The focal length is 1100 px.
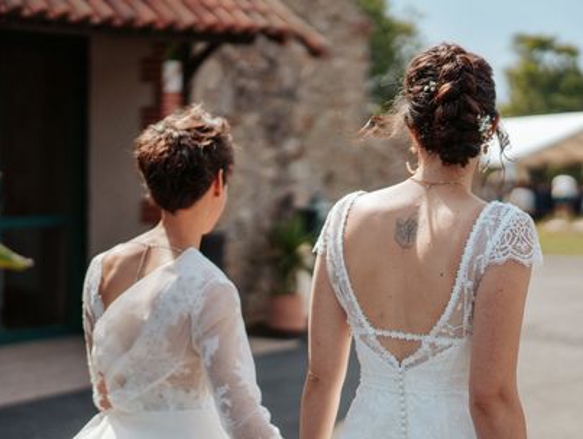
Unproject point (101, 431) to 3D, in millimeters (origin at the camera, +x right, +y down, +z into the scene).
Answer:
(-579, 646, 3383)

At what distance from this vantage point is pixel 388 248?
98.5 inches

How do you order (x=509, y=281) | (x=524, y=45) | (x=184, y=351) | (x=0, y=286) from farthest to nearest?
1. (x=524, y=45)
2. (x=0, y=286)
3. (x=184, y=351)
4. (x=509, y=281)

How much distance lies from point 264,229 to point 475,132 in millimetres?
8946

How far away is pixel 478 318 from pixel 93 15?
23.0ft

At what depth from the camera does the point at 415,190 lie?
2.54 m

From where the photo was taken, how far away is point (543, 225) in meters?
31.0

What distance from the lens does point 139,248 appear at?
3284 mm

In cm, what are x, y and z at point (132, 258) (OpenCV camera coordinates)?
(-47, 12, 328)

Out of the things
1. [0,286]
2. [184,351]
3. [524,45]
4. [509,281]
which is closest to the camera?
[509,281]

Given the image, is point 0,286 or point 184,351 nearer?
point 184,351

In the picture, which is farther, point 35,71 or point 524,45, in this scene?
point 524,45

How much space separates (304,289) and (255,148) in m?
4.91

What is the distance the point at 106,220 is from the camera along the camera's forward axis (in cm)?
1052

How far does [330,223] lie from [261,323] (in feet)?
28.7

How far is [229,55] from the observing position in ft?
36.5

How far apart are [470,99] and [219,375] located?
1.14 m

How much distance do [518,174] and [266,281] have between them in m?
27.3

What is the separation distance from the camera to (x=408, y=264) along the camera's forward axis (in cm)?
247

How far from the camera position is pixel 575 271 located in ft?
58.0

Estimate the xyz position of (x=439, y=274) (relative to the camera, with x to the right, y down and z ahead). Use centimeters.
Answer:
(33, 12, 243)

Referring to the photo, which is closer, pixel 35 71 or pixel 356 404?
pixel 356 404

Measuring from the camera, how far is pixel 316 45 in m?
10.8
